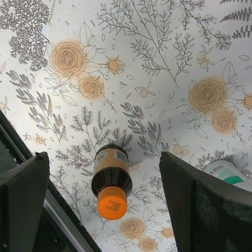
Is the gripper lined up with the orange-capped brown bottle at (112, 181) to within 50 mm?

No

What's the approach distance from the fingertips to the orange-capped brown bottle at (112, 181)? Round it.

The orange-capped brown bottle at (112, 181) is 1 in ahead.

